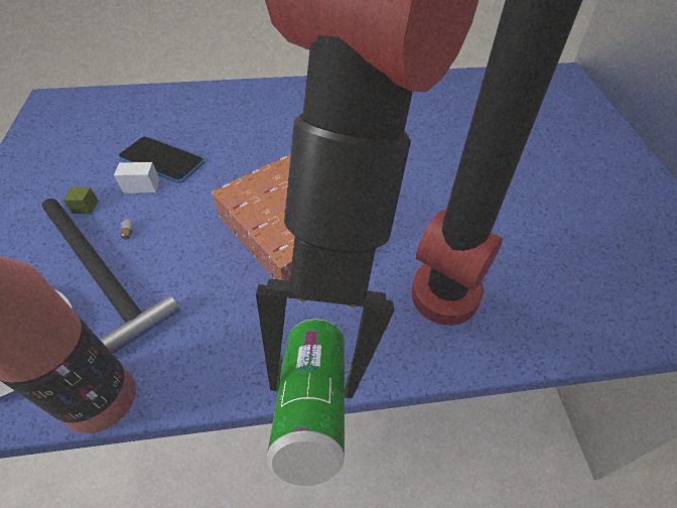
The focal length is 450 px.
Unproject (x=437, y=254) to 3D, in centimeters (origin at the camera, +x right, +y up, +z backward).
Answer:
(12.8, 0.0, -56.7)

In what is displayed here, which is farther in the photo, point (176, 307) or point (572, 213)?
point (572, 213)

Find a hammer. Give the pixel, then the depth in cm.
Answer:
[110,284], 67.8 cm

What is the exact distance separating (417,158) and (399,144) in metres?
0.664

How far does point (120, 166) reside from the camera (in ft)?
2.686

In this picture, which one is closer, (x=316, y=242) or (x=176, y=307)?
(x=316, y=242)

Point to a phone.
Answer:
(163,158)

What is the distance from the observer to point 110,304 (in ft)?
2.251

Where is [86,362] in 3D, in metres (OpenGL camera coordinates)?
(-0.265, -0.114, -0.490)

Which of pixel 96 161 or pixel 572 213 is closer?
pixel 572 213

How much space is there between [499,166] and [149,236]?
0.578 meters

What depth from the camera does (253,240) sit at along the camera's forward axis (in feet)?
2.260

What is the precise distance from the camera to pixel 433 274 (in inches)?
24.43

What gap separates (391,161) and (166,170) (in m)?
0.714

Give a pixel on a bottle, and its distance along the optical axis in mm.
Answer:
[20, 333], 407 mm

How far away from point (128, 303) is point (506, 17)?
1.937ft

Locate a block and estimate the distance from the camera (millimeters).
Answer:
(137, 177), 810 millimeters

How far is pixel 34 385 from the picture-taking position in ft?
1.501

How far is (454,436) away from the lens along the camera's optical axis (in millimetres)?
1290

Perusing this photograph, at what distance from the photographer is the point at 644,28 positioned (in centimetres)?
88.3

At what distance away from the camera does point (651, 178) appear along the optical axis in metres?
0.839
